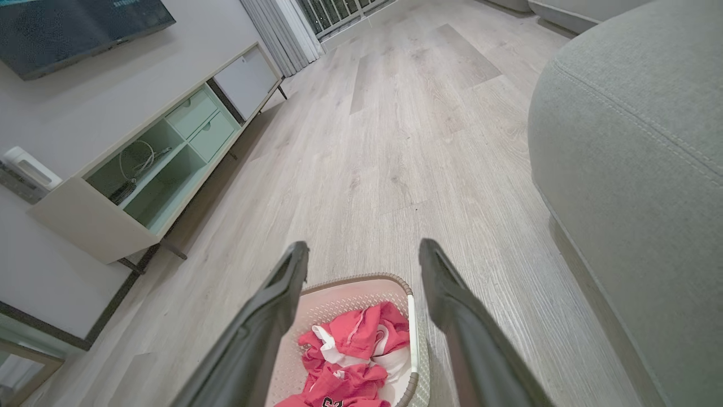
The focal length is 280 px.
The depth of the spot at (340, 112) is 5.8 ft.
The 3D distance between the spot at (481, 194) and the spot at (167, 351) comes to 3.6 ft.
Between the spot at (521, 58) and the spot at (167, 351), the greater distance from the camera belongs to the spot at (521, 58).
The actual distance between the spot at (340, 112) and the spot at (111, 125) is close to 4.1 ft.
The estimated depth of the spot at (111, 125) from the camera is 4.7 ft.
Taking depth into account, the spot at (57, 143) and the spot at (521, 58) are 6.8 ft apart.
